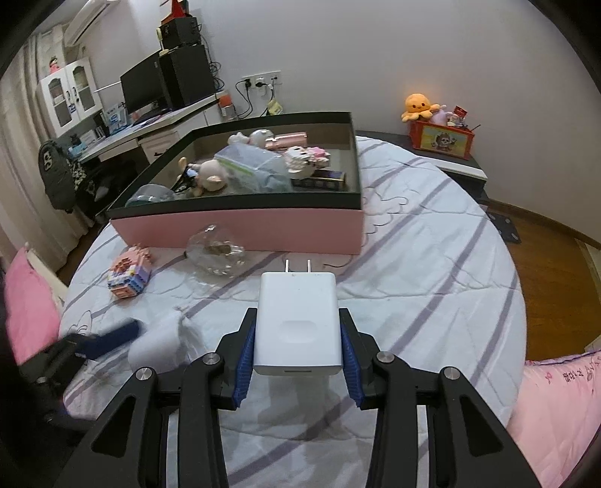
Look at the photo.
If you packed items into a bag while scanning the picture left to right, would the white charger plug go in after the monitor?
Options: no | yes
yes
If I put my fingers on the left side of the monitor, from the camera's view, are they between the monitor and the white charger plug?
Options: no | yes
no
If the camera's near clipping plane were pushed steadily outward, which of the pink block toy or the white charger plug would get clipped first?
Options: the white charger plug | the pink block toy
the white charger plug
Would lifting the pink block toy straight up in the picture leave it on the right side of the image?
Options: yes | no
no
